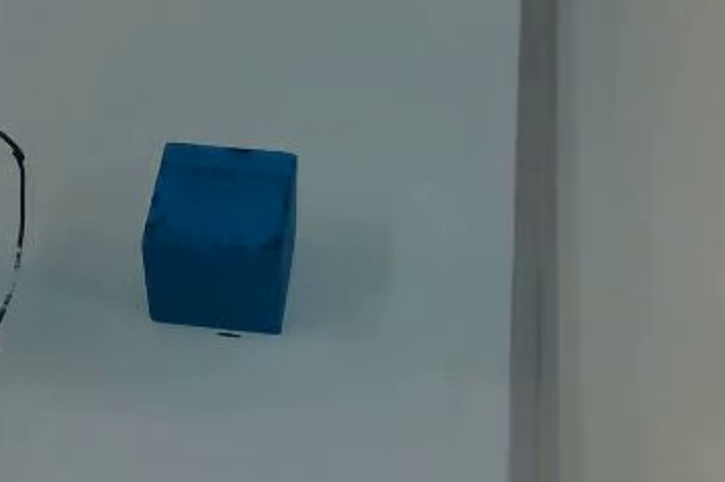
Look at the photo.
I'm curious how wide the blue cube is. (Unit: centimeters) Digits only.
5.2
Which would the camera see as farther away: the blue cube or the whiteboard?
whiteboard
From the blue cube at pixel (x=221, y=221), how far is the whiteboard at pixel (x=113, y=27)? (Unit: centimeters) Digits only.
18.5
